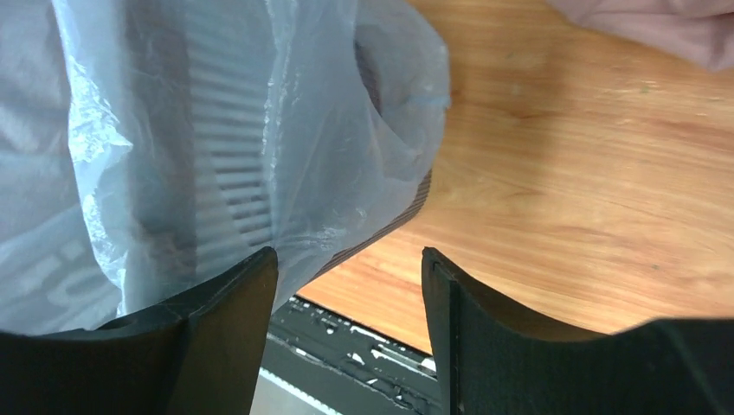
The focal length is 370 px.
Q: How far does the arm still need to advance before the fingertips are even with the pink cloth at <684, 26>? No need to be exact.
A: ~6 in.
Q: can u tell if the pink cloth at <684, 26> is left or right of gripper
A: Right.
